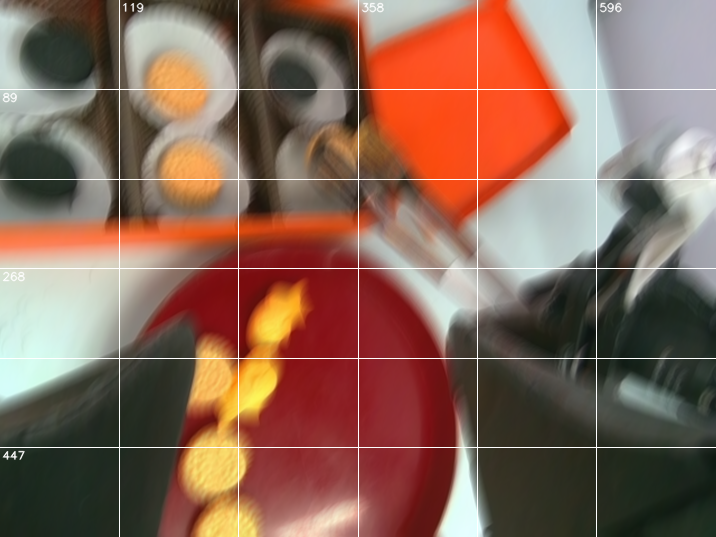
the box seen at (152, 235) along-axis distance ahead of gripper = 0.141 metres
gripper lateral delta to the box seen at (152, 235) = left by 0.114 metres
